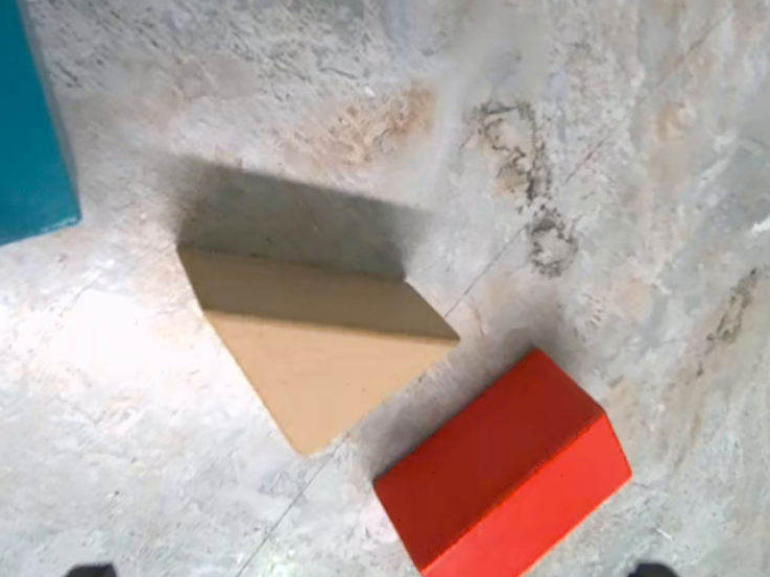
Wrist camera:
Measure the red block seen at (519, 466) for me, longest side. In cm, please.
My estimate is 5.7 cm.
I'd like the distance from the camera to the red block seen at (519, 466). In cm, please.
17.4 cm from the camera.
